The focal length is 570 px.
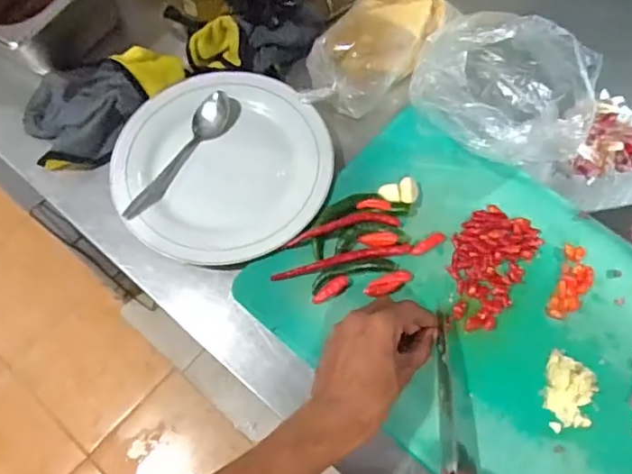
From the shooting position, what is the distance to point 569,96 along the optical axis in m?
0.602

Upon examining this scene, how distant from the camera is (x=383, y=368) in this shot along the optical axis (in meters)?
0.447

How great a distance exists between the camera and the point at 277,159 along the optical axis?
0.600 meters

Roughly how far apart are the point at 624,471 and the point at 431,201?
0.296 metres

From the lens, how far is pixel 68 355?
4.640 feet

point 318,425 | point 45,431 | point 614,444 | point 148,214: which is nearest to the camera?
point 318,425

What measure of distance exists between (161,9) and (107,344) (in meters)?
0.986

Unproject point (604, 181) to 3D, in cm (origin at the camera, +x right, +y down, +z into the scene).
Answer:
(30.5, -5.9, 58.8)

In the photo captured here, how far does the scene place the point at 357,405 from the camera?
0.431m

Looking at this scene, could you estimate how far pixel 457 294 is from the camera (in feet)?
1.754

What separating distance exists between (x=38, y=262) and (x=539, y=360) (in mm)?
1558

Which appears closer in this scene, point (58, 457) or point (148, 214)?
point (148, 214)

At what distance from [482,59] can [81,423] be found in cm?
126.6

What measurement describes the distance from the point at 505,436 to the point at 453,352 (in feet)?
0.270

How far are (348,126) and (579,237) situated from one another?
0.271 metres

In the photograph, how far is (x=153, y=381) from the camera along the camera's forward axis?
1418 mm

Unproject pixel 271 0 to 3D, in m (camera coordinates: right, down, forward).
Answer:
(-0.047, -0.252, 0.605)

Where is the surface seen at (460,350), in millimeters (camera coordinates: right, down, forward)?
(132, 104, 514)

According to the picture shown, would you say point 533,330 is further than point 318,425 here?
Yes

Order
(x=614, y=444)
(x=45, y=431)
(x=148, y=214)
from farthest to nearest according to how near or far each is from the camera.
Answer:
(x=45, y=431), (x=148, y=214), (x=614, y=444)

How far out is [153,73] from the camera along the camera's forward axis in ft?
2.028

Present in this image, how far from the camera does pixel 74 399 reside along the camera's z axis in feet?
4.641
